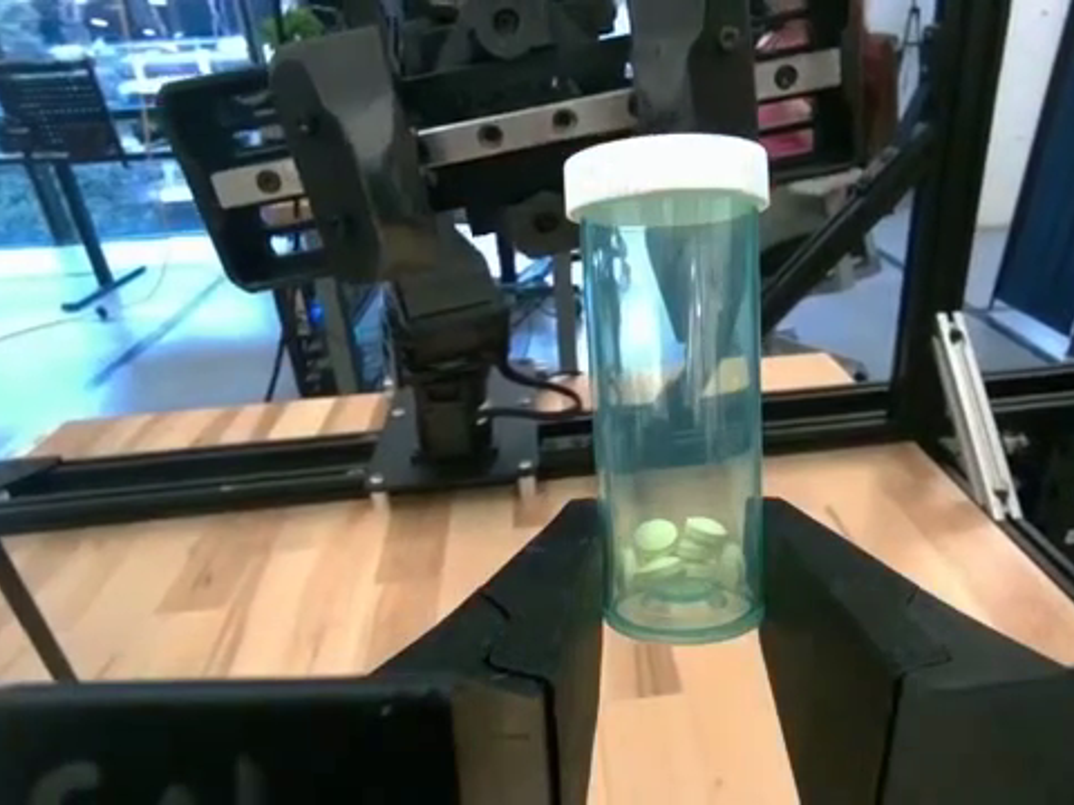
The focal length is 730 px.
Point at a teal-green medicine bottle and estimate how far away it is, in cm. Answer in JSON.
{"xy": [665, 191], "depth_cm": 8.9}
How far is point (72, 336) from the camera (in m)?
3.167
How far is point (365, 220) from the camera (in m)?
0.182
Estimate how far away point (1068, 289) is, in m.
2.642
